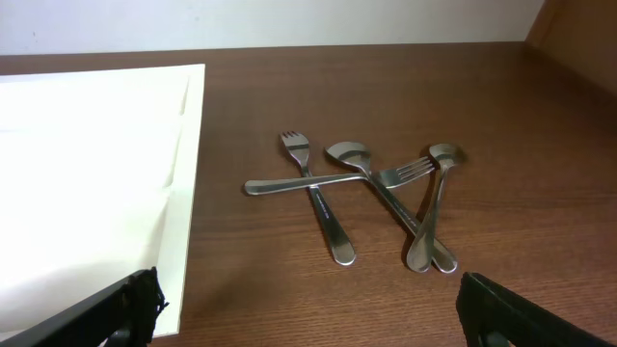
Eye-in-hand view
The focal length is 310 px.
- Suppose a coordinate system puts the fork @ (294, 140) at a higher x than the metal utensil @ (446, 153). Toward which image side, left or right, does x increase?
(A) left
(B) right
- (A)
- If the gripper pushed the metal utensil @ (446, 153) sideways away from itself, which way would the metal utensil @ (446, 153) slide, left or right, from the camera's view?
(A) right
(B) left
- (A)
